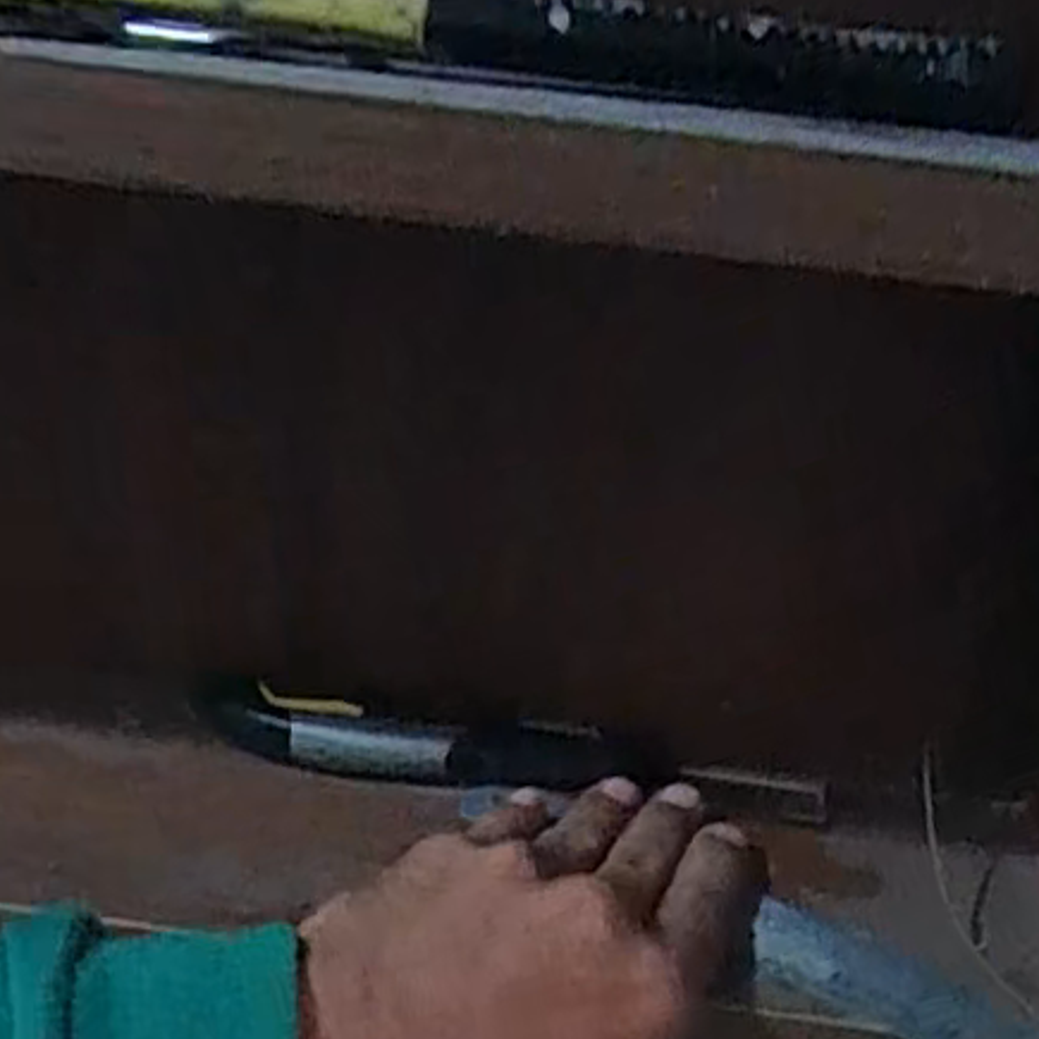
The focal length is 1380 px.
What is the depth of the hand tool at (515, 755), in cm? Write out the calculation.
Opposite edges: (207, 717), (826, 800)
Physical size across the line of sight ≈ 20.6 cm
Apparent size = √((826 − 207)² + (800 − 717)²) = 625 px
Distance from the camera = focal length × physical size ÷ apparent size = 1380 × 20.6 ÷ 625 = 45.5 cm
